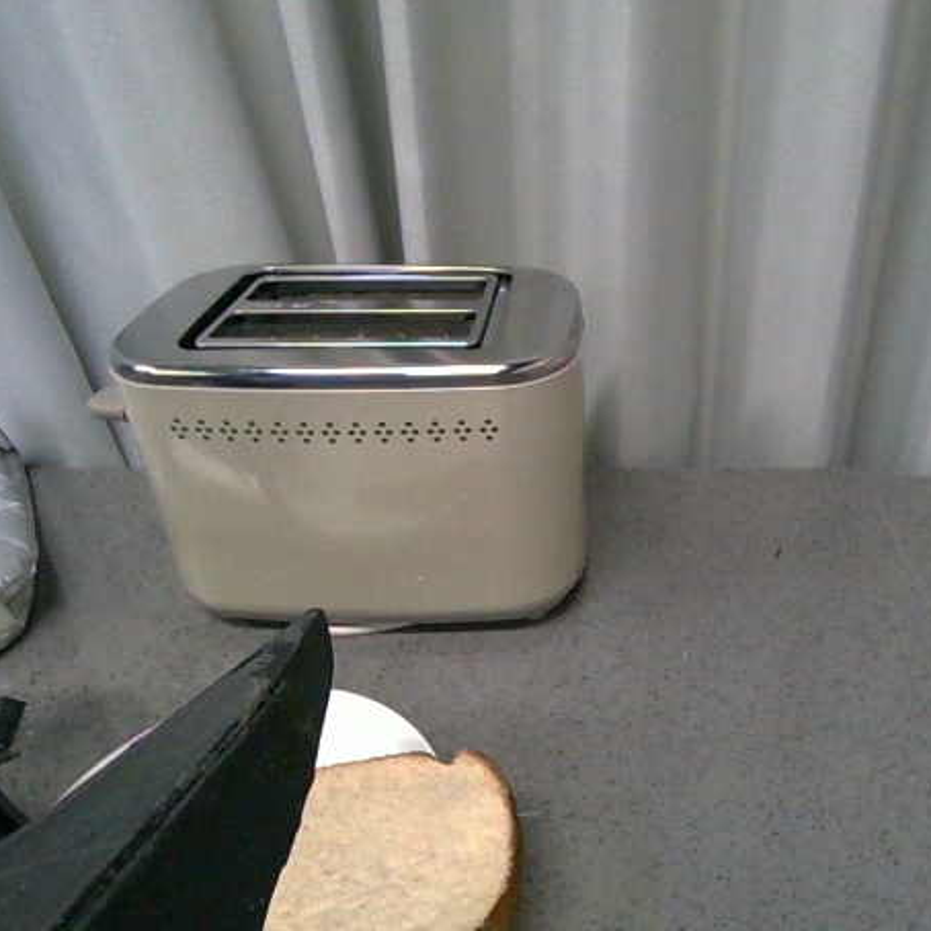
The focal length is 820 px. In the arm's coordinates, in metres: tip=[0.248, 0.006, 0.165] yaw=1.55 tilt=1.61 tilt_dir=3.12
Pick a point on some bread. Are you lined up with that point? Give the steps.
Bread: at (407, 843)
Going straight down, the gripper lands: below the picture
Offset right in the picture ≈ -0.090 m
Offset up in the picture ≈ 0.147 m
Picture right, in the arm's axes = (cos(yaw), sin(yaw)) = (cos(1.55), sin(1.55)) = (0.021, 1.000)
Picture up, in the arm's axes = (-sin(yaw), cos(yaw)) = (-1.000, 0.021)
Move = offset right × picture right + offset up × picture up = -0.090 × (0.021, 1.000) + 0.147 × (-1.000, 0.021) = (-0.149, -0.087) m
Goal = tip + move = (0.248, 0.006) + (-0.149, -0.087) = (0.099, -0.081) m
Length of the move = √((-0.149)² + (-0.087)²) = 0.173 m
Lined up (within 0.02 m)? 0.173 ≥ 0.02, so no
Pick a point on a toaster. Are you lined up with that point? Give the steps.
Toaster: at (357, 429)
Going straight down, the gripper lands: below the picture
Offset right in the picture ≈ -0.127 m
Offset up in the picture ≈ 0.289 m
Picture right, in the arm's axes = (cos(yaw), sin(yaw)) = (cos(1.55), sin(1.55)) = (0.021, 1.000)
Picture up, in the arm's axes = (-sin(yaw), cos(yaw)) = (-1.000, 0.021)
Move = offset right × picture right + offset up × picture up = -0.127 × (0.021, 1.000) + 0.289 × (-1.000, 0.021) = (-0.292, -0.121) m
Goal = tip + move = (0.248, 0.006) + (-0.292, -0.121) = (-0.044, -0.115) m
Length of the move = √((-0.292)² + (-0.121)²) = 0.316 m
Lined up (within 0.02 m)? 0.316 ≥ 0.02, so no
